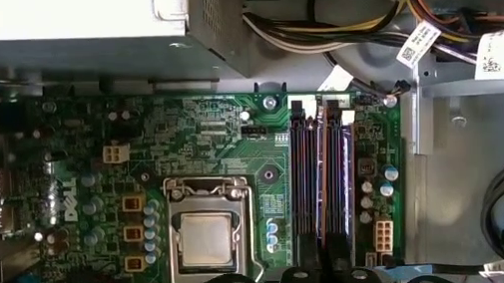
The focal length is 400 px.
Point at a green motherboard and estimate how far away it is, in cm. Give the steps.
Location: (94, 166)
Edges: (2, 221), (290, 214)
Size in pixels = √((290 − 2)² + (221 − 214)²) = 288 px
Physical size ≈ 17.4 cm
Distance = focal length × physical size / size in pixels = 400 × 17.4 / 288 = 24.2 cm
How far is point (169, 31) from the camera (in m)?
0.093
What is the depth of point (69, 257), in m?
0.241
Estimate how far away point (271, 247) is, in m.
0.241
